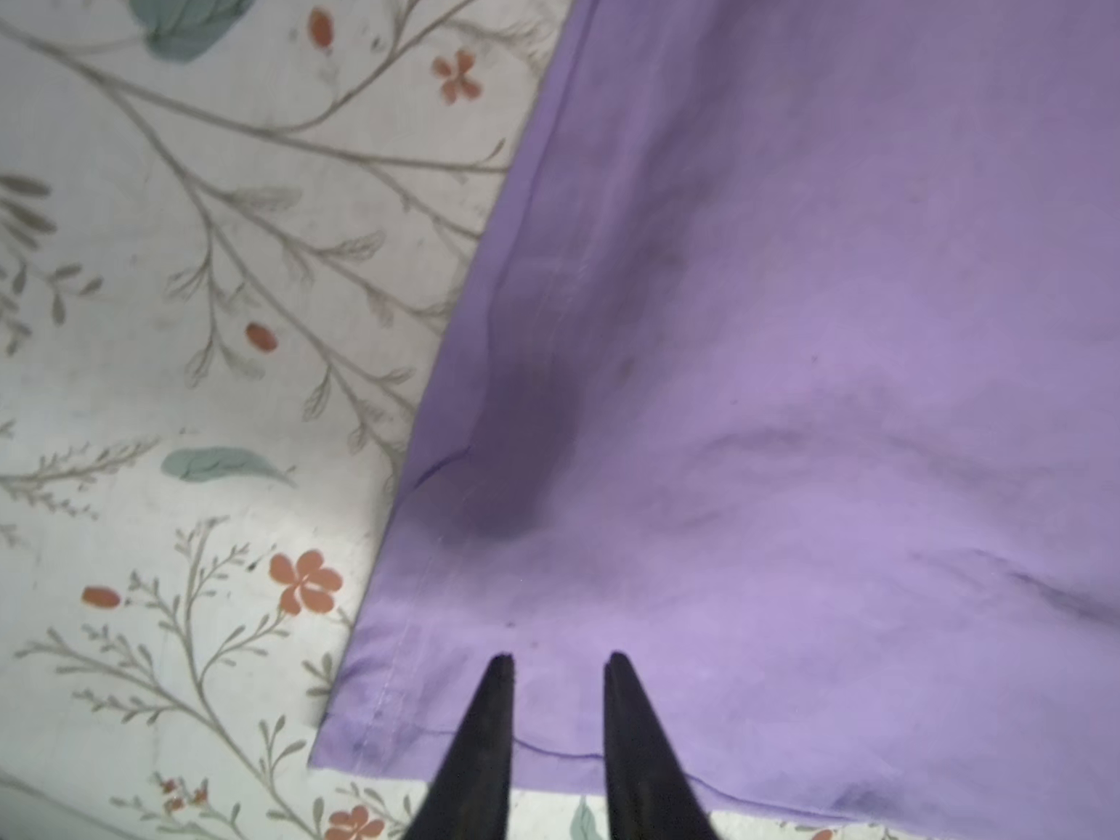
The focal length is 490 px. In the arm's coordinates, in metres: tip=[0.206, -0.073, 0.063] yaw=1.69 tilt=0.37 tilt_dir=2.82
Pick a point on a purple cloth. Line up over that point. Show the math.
Purple cloth: at (834, 430)
Where the gripper would land: (522, 562)
Error right in the picture ~ 0.096 m
Error up in the picture ~ 0.035 m
Picture right, in the arm's axes = (cos(yaw), sin(yaw)) = (cos(1.69), sin(1.69)) = (-0.119, 0.993)
Picture up, in the arm's axes = (-sin(yaw), cos(yaw)) = (-0.993, -0.119)
Move = error right * picture right + error up * picture up = 0.096 * (-0.119, 0.993) + 0.035 * (-0.993, -0.119) = (-0.046, 0.091) m
Goal = tip + move = (0.206, -0.073) + (-0.046, 0.091) = (0.160, 0.018) m
Distance to move = sqrt((-0.046)**2 + 0.091**2) = 0.102 m
Lined up before the move (within 0.02 m)? 0.102 >= 0.02, so no
